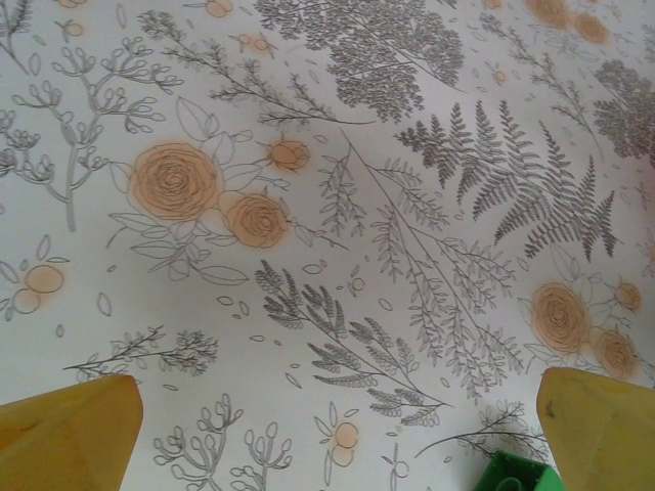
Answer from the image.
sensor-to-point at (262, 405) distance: 167 millimeters.
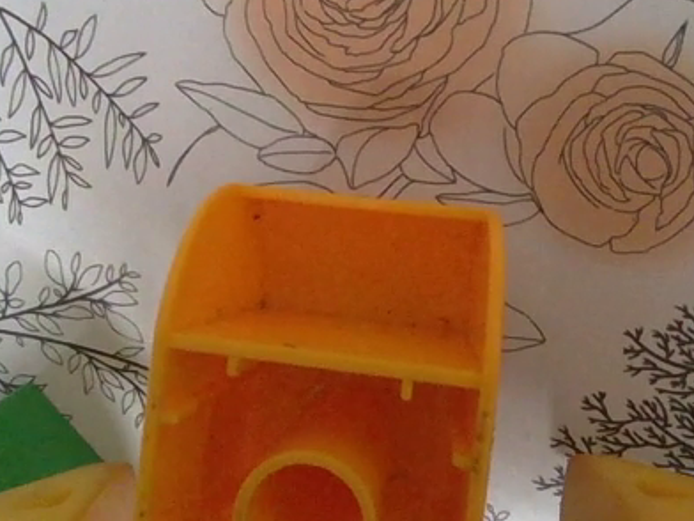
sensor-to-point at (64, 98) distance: 103 millimeters.
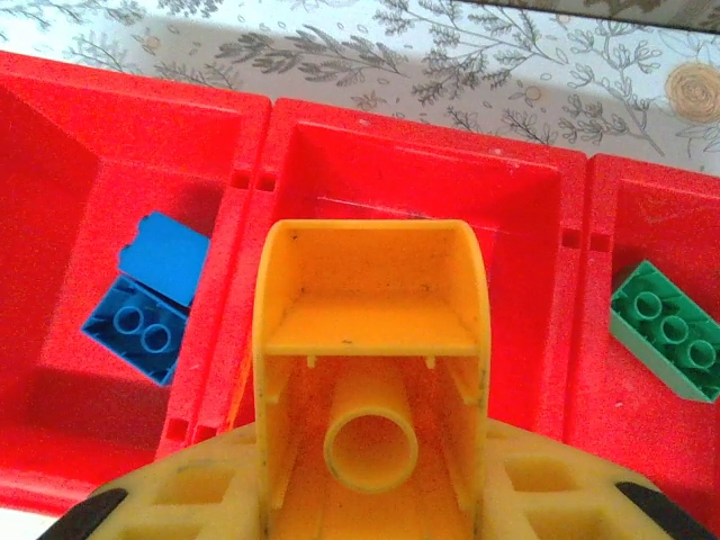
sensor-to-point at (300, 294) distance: 86 millimeters.
